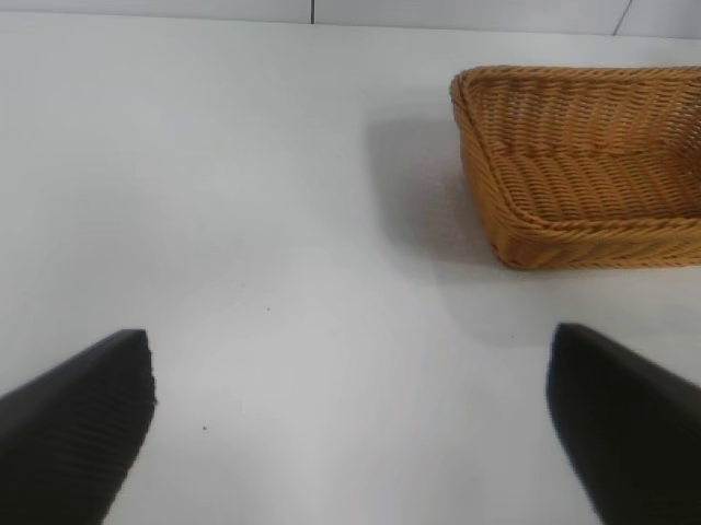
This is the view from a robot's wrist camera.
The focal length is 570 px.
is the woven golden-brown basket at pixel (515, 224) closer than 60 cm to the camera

Yes.

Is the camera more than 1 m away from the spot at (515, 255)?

No.

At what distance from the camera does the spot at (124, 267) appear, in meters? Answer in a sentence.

The distance from the camera to the spot at (124, 267) is 0.426 m.

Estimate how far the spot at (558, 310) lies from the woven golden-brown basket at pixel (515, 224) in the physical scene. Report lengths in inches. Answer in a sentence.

Between the woven golden-brown basket at pixel (515, 224) and the spot at (558, 310), the distance is 4.0 in.

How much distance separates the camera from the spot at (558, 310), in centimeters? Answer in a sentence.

Looking through the camera, the spot at (558, 310) is about 44.0 cm away.

